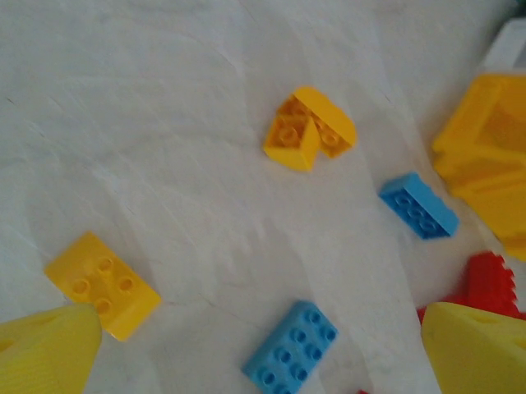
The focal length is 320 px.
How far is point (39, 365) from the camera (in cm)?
6.9
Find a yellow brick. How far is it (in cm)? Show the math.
Location: (103, 283)
Edges: (65, 250), (142, 323)
Apparent size = √((142 − 65)² + (323 − 250)²) = 106 px
Physical size ≈ 6.1 cm
Distance = focal length × physical size / apparent size = 320 × 6.1 / 106 = 18.4 cm
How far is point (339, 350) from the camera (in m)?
0.242
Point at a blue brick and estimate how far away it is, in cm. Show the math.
Location: (292, 349)
Edges: (270, 334), (313, 368)
Apparent size = √((313 − 270)² + (368 − 334)²) = 55 px
Physical size ≈ 3.4 cm
Distance = focal length × physical size / apparent size = 320 × 3.4 / 55 = 19.8 cm
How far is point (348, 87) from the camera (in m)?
0.306
